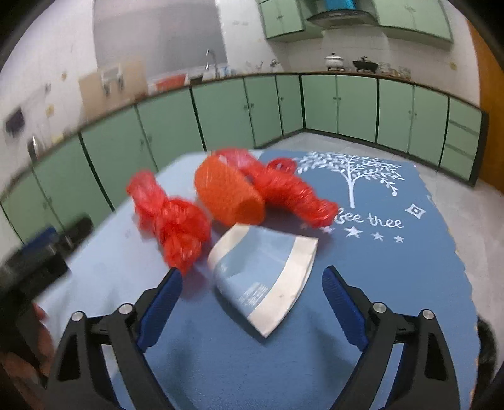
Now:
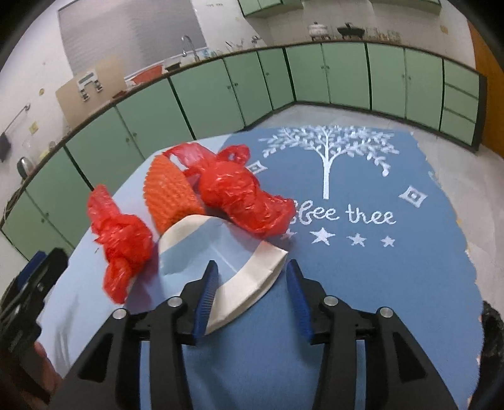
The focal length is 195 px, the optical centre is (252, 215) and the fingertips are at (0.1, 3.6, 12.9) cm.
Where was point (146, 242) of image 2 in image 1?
[204, 225]
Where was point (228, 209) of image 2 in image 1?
[292, 203]
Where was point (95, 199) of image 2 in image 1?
[142, 183]
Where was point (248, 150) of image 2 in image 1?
[295, 164]
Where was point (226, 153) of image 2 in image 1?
[275, 163]
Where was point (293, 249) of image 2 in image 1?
[332, 240]
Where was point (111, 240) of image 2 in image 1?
[174, 217]
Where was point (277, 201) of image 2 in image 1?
[325, 203]
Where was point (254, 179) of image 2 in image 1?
[308, 185]
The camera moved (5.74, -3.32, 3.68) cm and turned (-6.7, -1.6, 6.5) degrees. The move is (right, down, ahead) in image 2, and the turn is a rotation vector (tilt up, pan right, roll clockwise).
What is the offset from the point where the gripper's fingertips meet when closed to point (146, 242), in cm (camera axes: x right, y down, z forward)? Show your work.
In image 1: (204, 225)
Lens distortion: too large to triangulate
Depth by eye ≈ 16.6 cm
Right of the camera ≈ -10.2 cm
Down from the camera ≈ 2.6 cm
From the fingertips = (right, down, depth) - fingertips = (-10.2, 2.6, 16.6) - (0.1, 3.6, 12.9) = (-10.3, -1.0, 3.7) cm
Between the fingers? no
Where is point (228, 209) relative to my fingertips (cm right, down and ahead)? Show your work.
In image 1: (292, 203)
Lens distortion: small
With the camera's turn undone = (292, 203) rotated by (6.7, 1.6, -6.5) degrees = (295, 175)
Parallax in x = 295 - 228 = 67 px
Pixels from centre = 295 - 252 = 43 px
Depth = (focal length * move right - pixels from centre * move ahead) / parallax = (195 * 5.74 - 43 * 3.68) / 67 = (1119.3 - 158.24) / 67 = 961.06 / 67 = 14.3 cm
Right of the camera = (x - centre x) * depth / focal length = (228 - 252) * 14.3 / 195 = -1.8 cm
Down from the camera = (y - centre y) * depth / focal length = (209 - 215) * 14.3 / 195 = -0.4 cm
From the fingertips = (right, down, depth) - fingertips = (-1.8, -0.4, 14.3) - (0.1, 3.6, 12.9) = (-1.9, -4.0, 1.4) cm
Between the fingers? no
